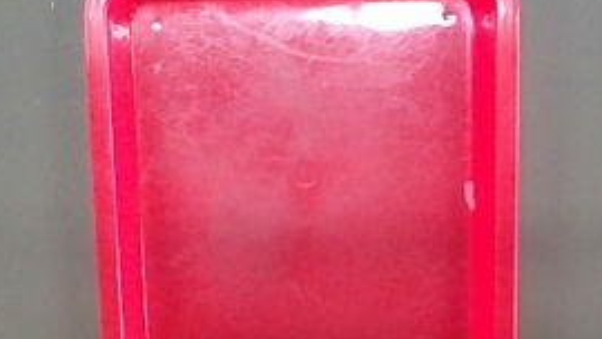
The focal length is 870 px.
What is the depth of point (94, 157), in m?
0.543
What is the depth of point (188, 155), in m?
0.568
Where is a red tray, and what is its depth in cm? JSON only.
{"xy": [304, 126], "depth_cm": 56.5}
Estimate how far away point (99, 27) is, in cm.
53.0
